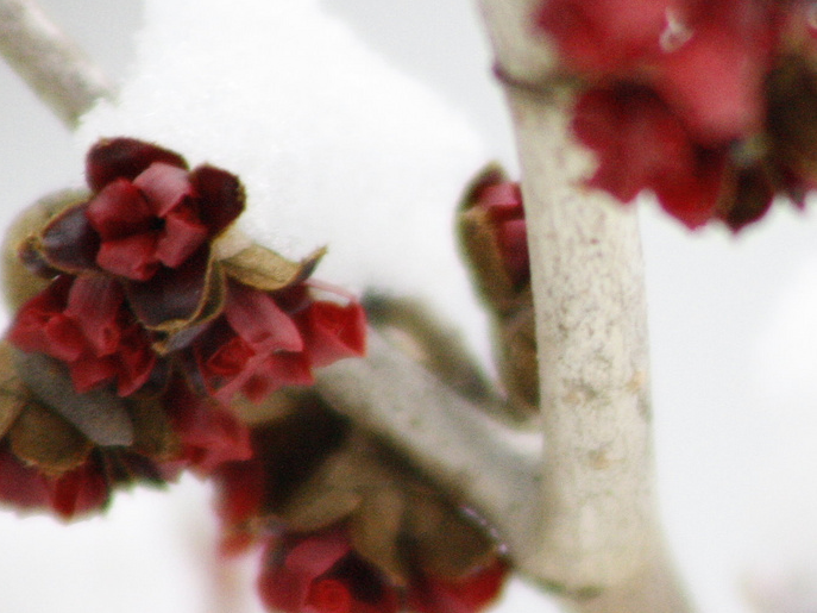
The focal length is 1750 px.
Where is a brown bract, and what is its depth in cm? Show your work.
Location: (503, 280)
Opposite edges: (483, 169), (527, 416)
Apparent size = √((527 - 483)² + (416 - 169)²) = 251 px
Physical size ≈ 1.4 cm
Distance from the camera = focal length · physical size / apparent size = 1750 · 1.4 / 251 = 9.8 cm
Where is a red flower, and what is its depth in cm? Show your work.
Location: (143, 212)
Opposite edges: (37, 245), (238, 183)
Apparent size = √((238 - 37)² + (245 - 183)²) = 210 px
Physical size ≈ 1.0 cm
Distance from the camera = focal length · physical size / apparent size = 1750 · 1.0 / 210 = 8.3 cm
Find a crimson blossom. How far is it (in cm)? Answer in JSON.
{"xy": [144, 333], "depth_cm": 8.8}
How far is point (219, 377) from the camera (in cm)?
8.9
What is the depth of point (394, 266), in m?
0.105
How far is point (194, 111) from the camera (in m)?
0.094
